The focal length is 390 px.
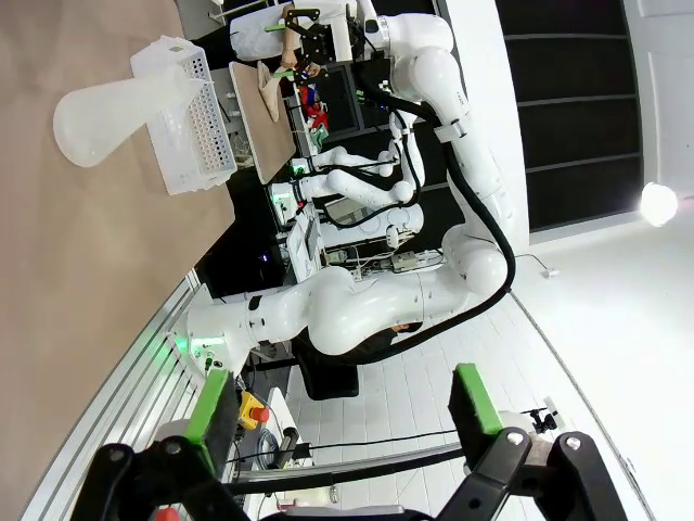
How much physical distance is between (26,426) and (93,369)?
0.125 metres

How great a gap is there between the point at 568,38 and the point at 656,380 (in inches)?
157.15

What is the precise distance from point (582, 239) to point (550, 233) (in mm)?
442

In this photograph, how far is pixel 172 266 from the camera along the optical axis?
612 millimetres

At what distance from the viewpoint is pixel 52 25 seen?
1.093 ft

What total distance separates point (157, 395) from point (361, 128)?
4.373 m

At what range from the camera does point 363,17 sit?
0.577 m

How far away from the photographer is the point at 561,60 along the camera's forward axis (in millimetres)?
3824

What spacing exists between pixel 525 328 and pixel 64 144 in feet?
11.780

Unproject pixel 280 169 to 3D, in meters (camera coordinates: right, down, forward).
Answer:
(-0.385, -0.572, 2.242)

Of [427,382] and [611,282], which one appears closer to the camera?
[427,382]

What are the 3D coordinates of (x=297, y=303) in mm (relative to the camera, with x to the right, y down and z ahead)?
(-105, 79, 849)

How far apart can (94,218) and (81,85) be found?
0.192 metres

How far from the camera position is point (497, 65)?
12.686 feet

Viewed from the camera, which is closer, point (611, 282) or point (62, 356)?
point (62, 356)

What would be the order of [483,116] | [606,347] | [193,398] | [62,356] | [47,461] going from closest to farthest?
[47,461] → [62,356] → [193,398] → [606,347] → [483,116]

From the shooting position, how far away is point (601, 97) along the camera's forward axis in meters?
3.953

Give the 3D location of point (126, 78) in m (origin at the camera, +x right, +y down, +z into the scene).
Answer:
(-0.364, -0.312, 0.527)

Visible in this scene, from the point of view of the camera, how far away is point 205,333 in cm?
82.6

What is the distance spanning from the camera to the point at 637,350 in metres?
2.544

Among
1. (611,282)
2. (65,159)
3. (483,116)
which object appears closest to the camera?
(65,159)

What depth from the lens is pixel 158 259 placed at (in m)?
0.569
